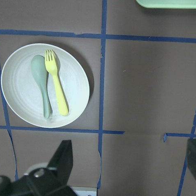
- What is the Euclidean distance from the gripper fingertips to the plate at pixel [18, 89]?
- 378 millimetres
